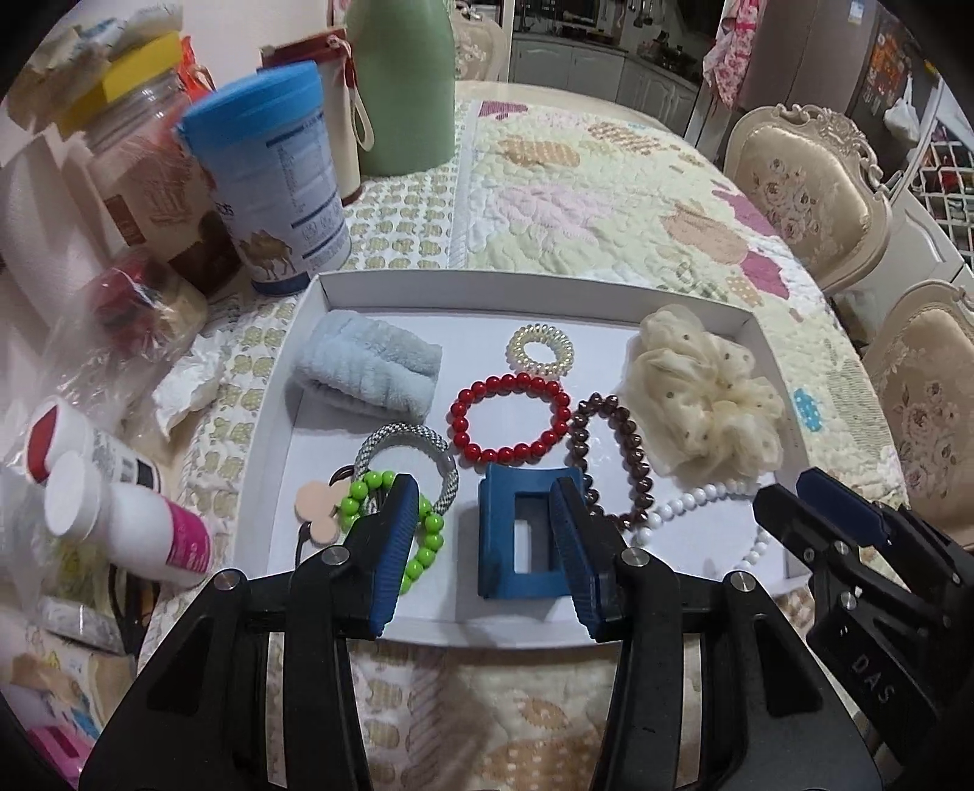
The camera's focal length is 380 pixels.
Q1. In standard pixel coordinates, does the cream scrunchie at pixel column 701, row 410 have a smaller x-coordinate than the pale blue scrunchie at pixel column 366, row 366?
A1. no

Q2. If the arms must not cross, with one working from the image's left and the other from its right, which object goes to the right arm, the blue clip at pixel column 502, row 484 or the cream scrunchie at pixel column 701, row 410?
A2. the cream scrunchie

